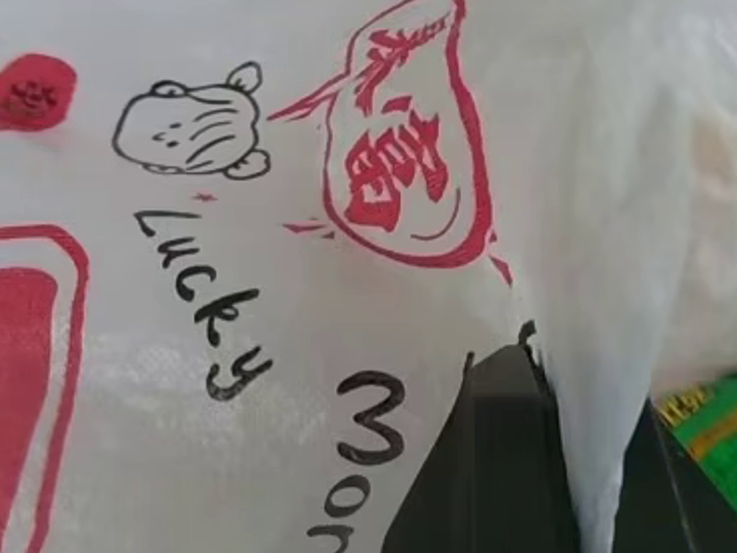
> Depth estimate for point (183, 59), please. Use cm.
17.7 cm
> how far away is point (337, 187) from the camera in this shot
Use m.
0.142 m
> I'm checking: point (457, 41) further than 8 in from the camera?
no
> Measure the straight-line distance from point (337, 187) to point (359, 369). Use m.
0.040 m
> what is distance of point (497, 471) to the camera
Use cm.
6.5 cm
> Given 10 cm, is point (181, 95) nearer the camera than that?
no
